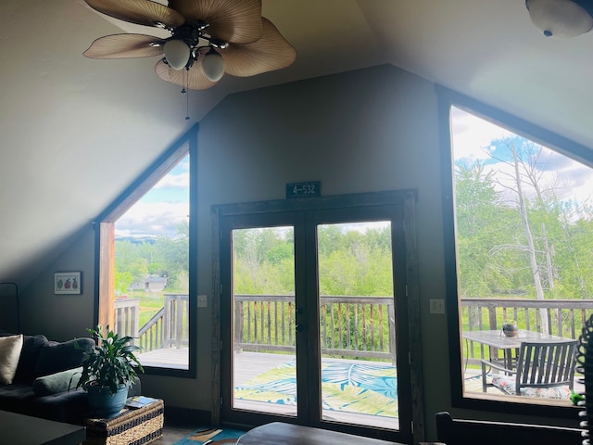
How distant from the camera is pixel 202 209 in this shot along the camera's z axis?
4.24 m

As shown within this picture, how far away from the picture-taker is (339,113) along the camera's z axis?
3.80 m

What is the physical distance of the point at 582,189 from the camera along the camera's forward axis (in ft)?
10.1

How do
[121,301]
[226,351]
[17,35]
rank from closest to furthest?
1. [17,35]
2. [226,351]
3. [121,301]

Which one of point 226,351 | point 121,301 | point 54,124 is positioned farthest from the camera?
point 121,301

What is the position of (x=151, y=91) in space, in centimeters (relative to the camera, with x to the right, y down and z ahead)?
(-128, -116, 366)

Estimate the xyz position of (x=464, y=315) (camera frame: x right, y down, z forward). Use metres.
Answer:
(1.46, 0.81, 3.60)

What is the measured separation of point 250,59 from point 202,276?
8.17ft

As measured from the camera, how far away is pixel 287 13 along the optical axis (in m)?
2.84

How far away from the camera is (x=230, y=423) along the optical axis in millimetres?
3879

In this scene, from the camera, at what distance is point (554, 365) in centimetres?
318

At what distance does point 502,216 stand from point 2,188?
4.23 meters

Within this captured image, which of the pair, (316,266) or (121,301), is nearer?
(316,266)

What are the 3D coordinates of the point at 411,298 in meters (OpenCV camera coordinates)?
(0.94, 0.62, 3.39)

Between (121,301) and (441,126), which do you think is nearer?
(441,126)

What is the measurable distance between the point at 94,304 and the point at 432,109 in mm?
4042

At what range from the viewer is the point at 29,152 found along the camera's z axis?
345 cm

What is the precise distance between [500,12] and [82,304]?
4.76 metres

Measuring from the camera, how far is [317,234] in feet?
12.4

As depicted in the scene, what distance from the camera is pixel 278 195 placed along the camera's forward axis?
12.9 feet

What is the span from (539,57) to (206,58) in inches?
69.6

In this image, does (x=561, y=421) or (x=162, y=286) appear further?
(x=162, y=286)

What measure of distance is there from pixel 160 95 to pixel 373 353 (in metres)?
2.96
